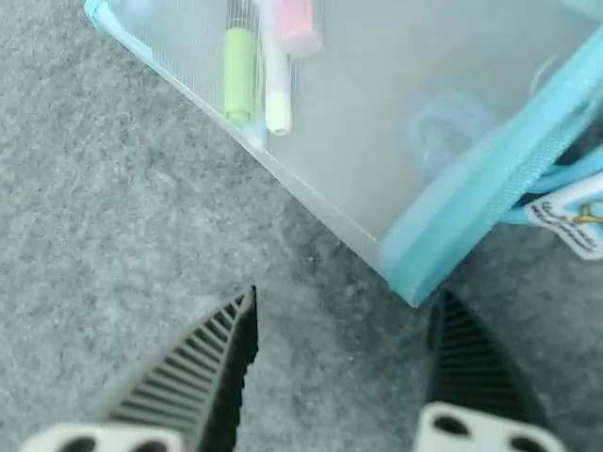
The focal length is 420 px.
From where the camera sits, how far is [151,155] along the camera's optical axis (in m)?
0.19

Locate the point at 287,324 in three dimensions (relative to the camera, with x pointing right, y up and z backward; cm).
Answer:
(-0.5, -3.5, -15.5)

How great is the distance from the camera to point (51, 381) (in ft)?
0.62

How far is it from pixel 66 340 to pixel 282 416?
0.11m

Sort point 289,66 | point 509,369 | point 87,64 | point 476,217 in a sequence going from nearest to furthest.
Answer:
point 509,369, point 476,217, point 289,66, point 87,64

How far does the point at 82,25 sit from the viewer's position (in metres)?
0.22

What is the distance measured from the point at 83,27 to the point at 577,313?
0.25m

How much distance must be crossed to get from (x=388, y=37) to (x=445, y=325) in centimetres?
10.9

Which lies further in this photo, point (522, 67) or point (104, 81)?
point (104, 81)

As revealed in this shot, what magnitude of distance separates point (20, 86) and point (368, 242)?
0.688ft

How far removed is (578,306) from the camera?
0.411 feet

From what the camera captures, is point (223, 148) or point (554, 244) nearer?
point (554, 244)

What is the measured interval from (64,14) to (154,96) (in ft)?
0.28

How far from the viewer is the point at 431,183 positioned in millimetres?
143

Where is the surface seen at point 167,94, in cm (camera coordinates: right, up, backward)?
(-6.0, 6.0, -19.2)

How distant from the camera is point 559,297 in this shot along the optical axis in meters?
0.13

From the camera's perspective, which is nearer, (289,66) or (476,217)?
(476,217)

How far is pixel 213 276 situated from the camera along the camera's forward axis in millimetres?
169

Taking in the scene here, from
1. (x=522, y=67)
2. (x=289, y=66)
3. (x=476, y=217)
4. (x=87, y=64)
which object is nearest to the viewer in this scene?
(x=476, y=217)

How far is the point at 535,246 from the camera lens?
5.18 inches

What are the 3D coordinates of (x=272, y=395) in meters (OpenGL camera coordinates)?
(-0.010, -0.060, -0.153)

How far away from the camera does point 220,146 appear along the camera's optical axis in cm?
17.8

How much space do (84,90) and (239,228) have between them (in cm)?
11.5
